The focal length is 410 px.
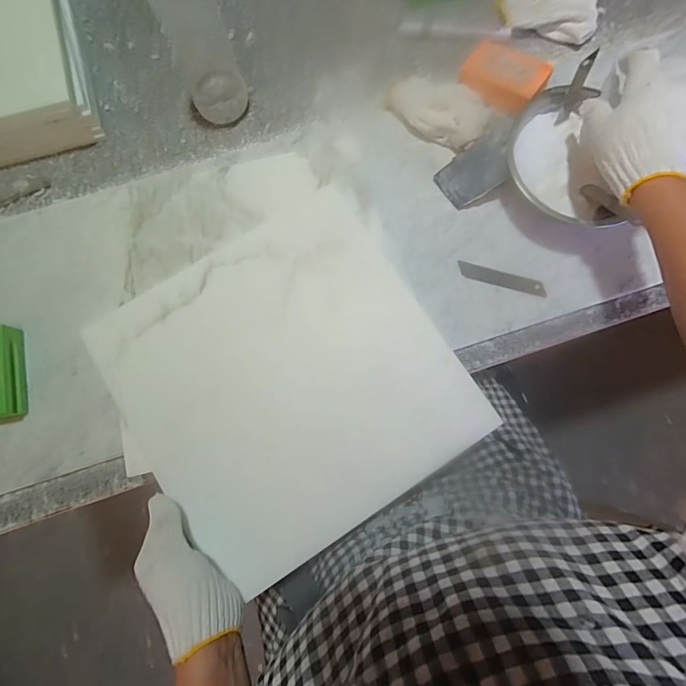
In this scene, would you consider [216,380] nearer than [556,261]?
Yes

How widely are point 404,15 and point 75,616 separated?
146.6cm

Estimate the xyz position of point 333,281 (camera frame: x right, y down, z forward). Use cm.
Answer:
(-1.0, -6.3, 41.8)

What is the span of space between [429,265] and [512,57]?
262 millimetres

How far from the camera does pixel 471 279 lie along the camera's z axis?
1.515 feet

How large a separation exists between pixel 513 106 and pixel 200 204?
1.224 ft

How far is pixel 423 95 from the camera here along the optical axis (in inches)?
18.83

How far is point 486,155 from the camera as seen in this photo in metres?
0.456

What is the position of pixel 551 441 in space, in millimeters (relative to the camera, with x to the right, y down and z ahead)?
(621, 293, 1223)

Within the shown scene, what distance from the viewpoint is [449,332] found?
44.6 cm

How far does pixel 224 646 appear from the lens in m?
0.317

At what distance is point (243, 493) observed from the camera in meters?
0.387

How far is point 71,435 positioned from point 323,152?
0.399 meters

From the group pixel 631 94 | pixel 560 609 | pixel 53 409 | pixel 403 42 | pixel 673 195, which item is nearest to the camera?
pixel 560 609

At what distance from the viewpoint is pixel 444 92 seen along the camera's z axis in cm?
47.7

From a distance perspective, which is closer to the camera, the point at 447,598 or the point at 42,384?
the point at 447,598

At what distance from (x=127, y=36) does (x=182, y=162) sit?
0.679 ft

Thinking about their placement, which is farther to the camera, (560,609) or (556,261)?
(556,261)

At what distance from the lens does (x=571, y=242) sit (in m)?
0.468

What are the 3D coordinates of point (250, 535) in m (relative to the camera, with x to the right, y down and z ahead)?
(-0.084, 0.176, 0.376)

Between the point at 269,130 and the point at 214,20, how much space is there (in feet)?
0.387

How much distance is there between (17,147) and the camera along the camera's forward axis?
0.482 m

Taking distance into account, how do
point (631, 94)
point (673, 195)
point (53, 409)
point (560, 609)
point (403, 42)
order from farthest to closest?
1. point (403, 42)
2. point (53, 409)
3. point (631, 94)
4. point (673, 195)
5. point (560, 609)
